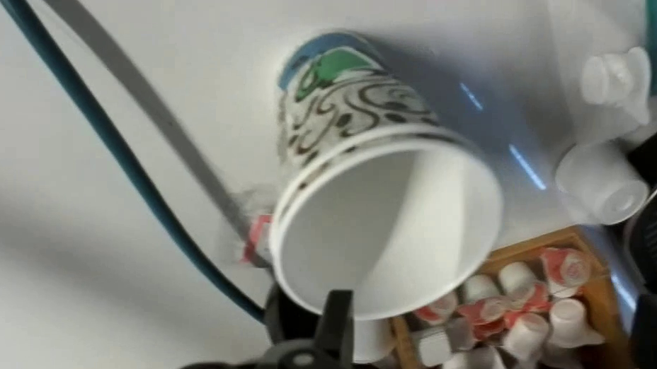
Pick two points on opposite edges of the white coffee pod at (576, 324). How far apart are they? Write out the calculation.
True size: about 3.9 cm
Edges: (576, 300), (576, 347)
Apparent size = 347 - 300 = 47 px
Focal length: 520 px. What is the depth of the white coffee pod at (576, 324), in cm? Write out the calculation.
Distance from the camera = focal length * true size / apparent size = 520 * 3.9 / 47 = 43.1 cm
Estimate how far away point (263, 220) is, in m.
0.32
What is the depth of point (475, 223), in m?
0.20
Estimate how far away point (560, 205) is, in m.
0.40
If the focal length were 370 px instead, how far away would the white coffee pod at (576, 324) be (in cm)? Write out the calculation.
Distance from the camera = focal length * true size / apparent size = 370 * 3.9 / 47 = 30.7 cm
